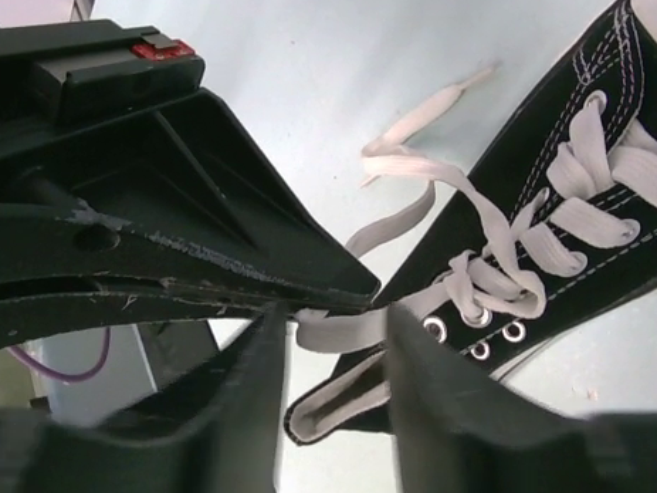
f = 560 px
Robot self-check: advance 4.7 cm in gripper direction; still short of the shoe? Answer yes or no.
no
left or right of the gripper, the shoe? Reply in plain English.
Hmm, right.
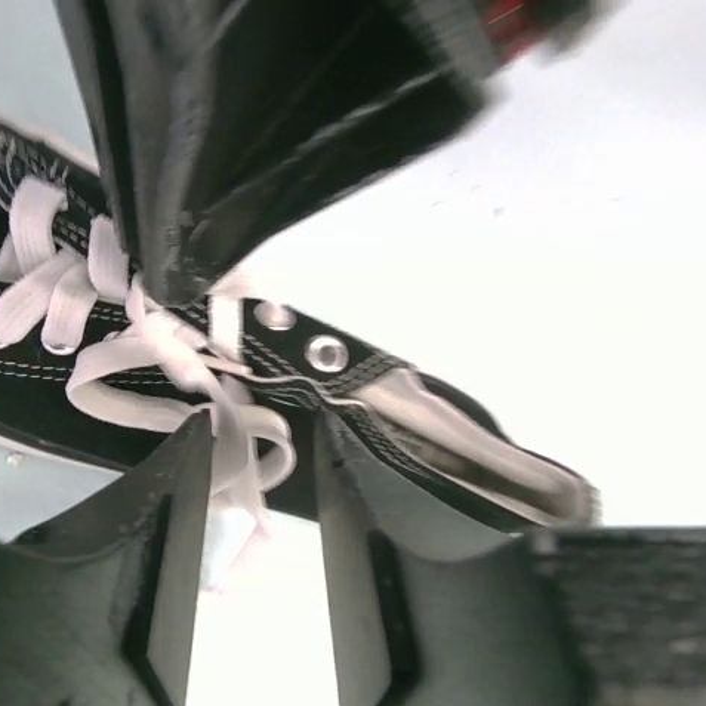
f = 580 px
left or right of the gripper, the black arm mount at (459, 614)? Reply in plain English.
Hmm, right.
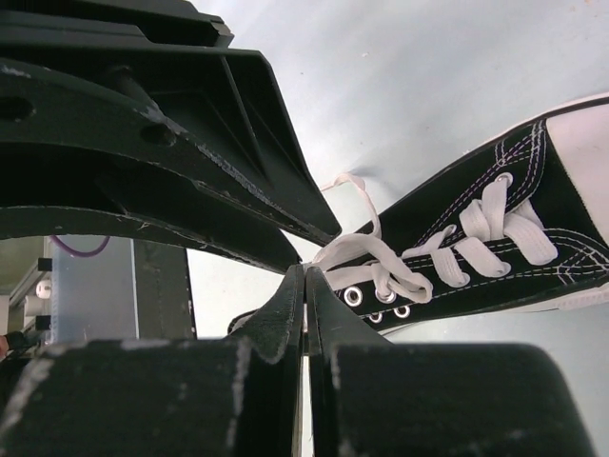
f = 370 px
left or right of the gripper, the shoe at (506, 228)? Reply in plain English.
Hmm, right.
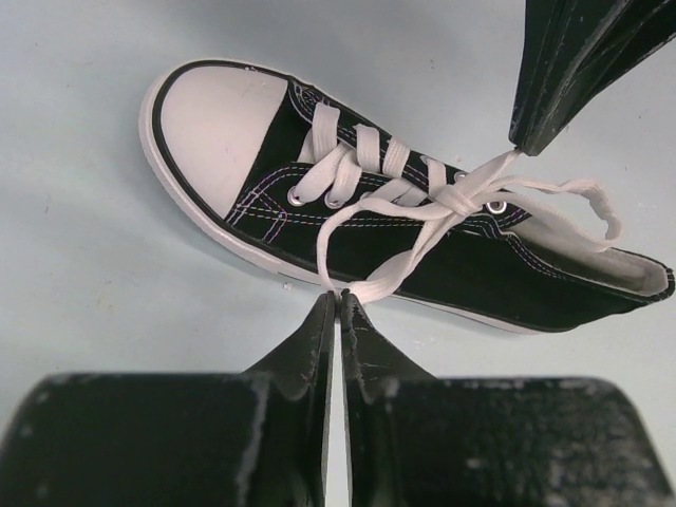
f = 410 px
left or right of the gripper, the shoe at (270, 164)? Reply in plain English.
Hmm, left.
